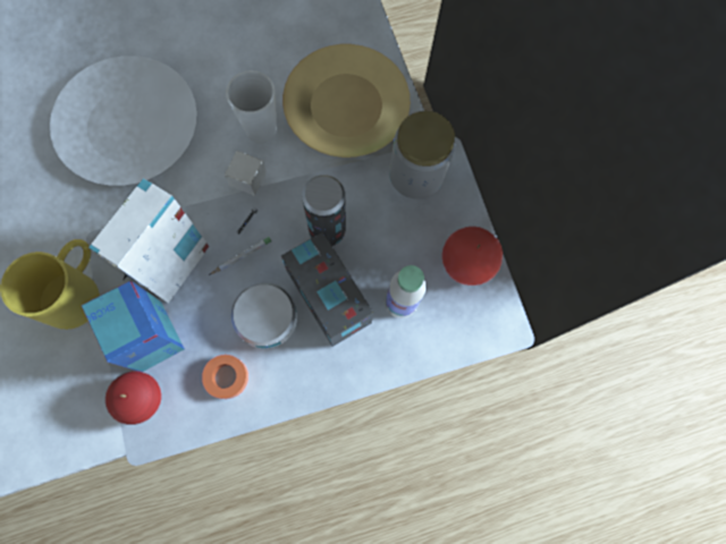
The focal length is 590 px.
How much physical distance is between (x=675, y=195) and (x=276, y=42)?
0.621 meters

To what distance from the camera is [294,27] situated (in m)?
0.937

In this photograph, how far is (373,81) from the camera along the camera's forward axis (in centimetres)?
90.9

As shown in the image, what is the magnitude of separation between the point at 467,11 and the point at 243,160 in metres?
0.678

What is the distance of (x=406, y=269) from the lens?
0.695 metres

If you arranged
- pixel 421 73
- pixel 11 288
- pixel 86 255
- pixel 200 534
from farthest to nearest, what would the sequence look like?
pixel 421 73
pixel 200 534
pixel 86 255
pixel 11 288

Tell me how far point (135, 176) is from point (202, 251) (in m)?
0.149

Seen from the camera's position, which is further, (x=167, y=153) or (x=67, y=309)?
(x=167, y=153)

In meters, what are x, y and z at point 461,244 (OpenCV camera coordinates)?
(0.128, -0.036, 0.775)

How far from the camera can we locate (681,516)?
4.624ft

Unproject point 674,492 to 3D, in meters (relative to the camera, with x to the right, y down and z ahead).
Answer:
(0.746, 0.529, 1.423)

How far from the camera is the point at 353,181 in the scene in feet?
2.856

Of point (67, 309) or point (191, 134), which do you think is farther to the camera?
point (191, 134)

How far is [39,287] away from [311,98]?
1.536 feet

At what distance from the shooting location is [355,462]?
142.3 cm

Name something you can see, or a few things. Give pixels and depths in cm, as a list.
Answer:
- mug (45,286): 81.3 cm
- plate (123,120): 88.3 cm
- box (151,240): 67.4 cm

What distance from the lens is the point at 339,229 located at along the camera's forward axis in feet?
2.595

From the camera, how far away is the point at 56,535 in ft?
4.481
